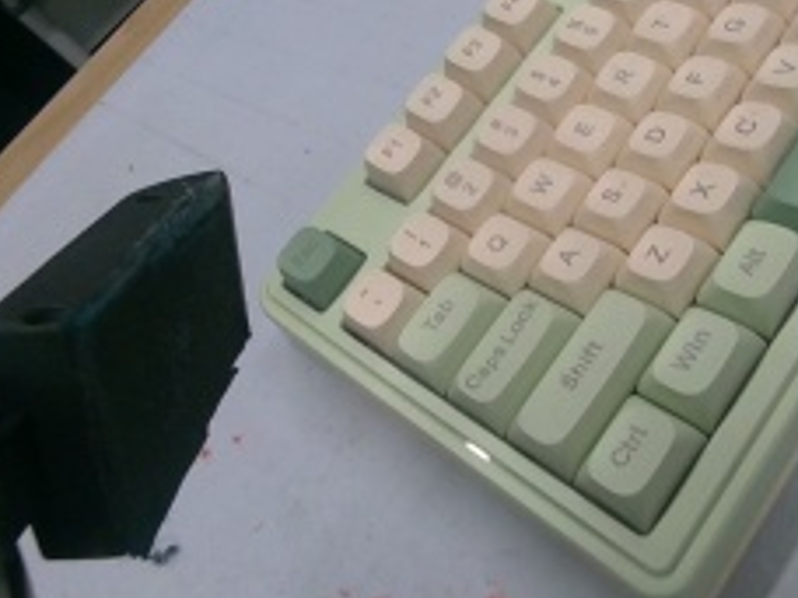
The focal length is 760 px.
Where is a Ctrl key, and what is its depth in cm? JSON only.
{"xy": [649, 449], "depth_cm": 14.7}
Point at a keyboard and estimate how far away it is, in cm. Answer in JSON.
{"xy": [778, 8], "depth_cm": 19.3}
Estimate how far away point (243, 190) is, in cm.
29.8
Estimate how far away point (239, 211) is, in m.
0.292
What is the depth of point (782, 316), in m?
0.157
